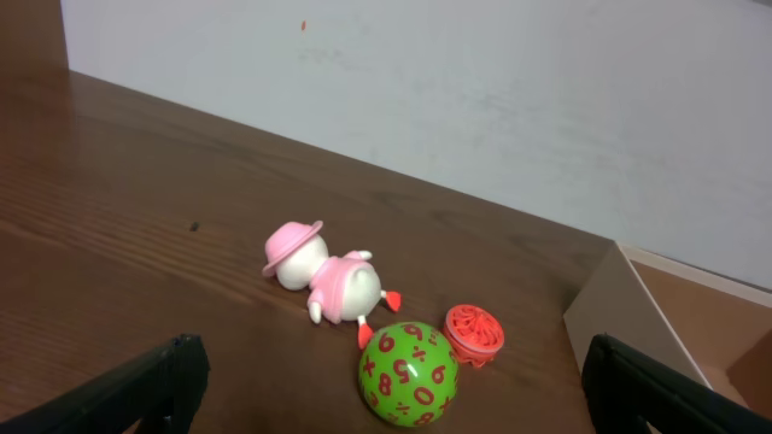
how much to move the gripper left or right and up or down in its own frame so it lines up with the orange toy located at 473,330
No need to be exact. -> right by 7 cm, down by 16 cm
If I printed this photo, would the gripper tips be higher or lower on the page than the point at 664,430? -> higher
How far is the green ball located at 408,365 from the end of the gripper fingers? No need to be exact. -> approximately 15 cm
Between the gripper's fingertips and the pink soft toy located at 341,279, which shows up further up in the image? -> the pink soft toy located at 341,279
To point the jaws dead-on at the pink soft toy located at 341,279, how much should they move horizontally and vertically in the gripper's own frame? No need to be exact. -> left by 4 cm, down by 11 cm
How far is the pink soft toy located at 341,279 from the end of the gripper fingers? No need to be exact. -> approximately 22 cm
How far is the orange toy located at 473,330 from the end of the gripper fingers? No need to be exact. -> approximately 25 cm
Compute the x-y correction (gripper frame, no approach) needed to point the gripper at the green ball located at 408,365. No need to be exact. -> right by 1 cm, down by 11 cm
